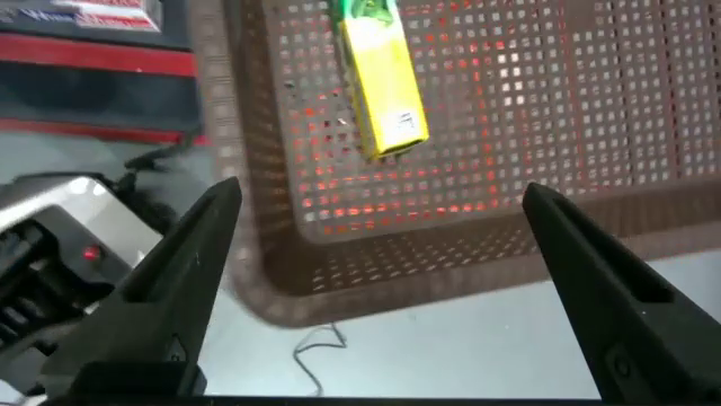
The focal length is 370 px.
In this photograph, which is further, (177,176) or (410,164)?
(177,176)

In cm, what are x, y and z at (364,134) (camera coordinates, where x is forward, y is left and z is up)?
(27.0, -0.5, 5.0)

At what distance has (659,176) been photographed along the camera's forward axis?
30.7cm

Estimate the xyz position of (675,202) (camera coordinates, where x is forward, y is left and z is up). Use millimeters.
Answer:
(281, -243, 1)

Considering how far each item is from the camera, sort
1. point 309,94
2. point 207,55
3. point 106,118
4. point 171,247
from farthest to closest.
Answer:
point 106,118 > point 309,94 > point 207,55 > point 171,247

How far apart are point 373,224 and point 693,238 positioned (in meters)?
0.215

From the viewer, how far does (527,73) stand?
295 mm

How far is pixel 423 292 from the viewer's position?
21.8cm

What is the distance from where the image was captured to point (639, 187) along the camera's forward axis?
30.5 centimetres

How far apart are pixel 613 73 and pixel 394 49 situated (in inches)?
7.82

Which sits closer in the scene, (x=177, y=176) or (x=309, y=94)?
(x=309, y=94)

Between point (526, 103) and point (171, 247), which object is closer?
point (171, 247)

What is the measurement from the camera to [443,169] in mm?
289

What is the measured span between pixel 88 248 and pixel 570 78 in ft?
2.953

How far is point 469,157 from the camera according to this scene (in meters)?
0.290

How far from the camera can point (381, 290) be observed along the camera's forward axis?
0.712 feet

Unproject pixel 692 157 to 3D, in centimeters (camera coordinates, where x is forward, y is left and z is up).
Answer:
(31.0, -28.3, 3.9)

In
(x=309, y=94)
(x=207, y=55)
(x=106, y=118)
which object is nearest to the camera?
(x=207, y=55)

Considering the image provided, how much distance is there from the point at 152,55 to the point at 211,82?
44.3 cm

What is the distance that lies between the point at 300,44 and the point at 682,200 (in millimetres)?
318

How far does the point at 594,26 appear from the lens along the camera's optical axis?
29.8 centimetres

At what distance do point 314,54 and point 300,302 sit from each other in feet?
0.603

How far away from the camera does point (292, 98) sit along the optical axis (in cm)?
28.0
